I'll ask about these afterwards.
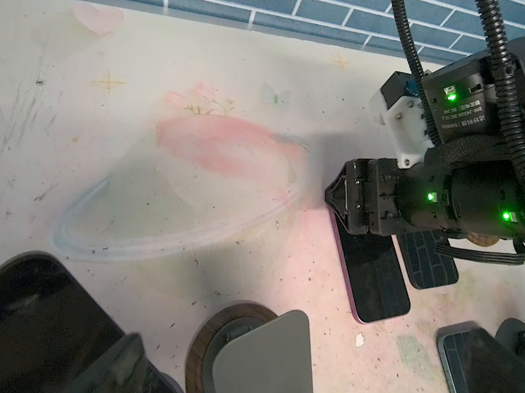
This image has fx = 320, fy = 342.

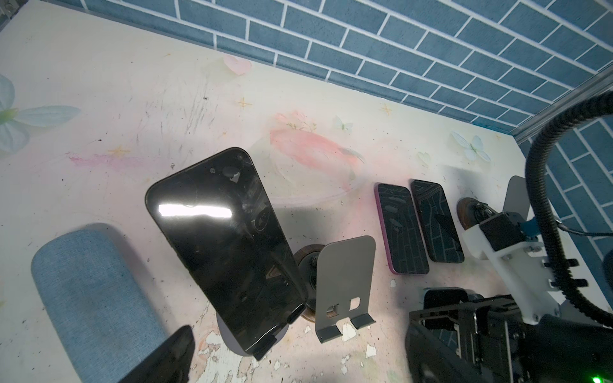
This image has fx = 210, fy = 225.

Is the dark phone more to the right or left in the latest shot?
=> left
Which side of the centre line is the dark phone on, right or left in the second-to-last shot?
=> right
